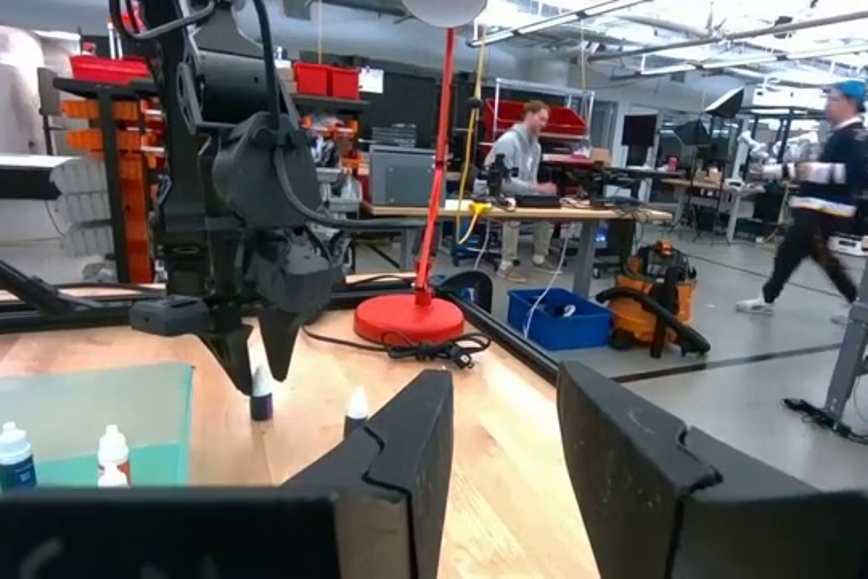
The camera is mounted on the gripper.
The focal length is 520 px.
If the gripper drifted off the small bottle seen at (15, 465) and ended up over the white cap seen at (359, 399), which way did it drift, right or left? Right.
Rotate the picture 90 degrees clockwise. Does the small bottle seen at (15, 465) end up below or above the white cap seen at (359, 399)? Above.
